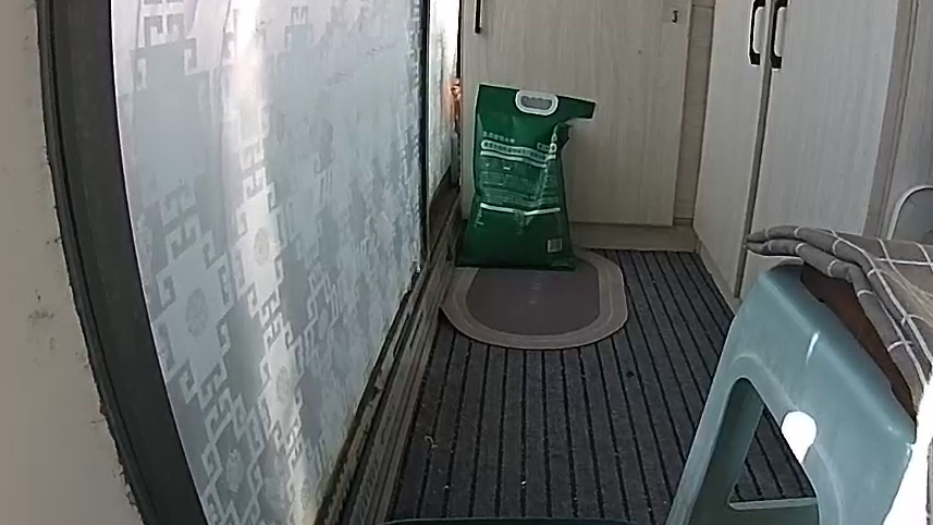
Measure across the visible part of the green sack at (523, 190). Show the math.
True size ≈ 41.3 cm
Opposite edges: (514, 266), (536, 92)
Size in pixels = √((536 - 514)² + (266 - 92)²) = 175 px
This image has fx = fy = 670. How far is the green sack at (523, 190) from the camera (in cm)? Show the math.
Depth = focal length · true size / size in pixels = 670 · 41.3 / 175 = 158.1 cm
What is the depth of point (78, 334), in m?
0.185
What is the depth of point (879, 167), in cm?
72.2
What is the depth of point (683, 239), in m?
1.679
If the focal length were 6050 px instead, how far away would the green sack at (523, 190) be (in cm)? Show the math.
Depth = focal length · true size / size in pixels = 6050 · 41.3 / 175 = 1427.8 cm
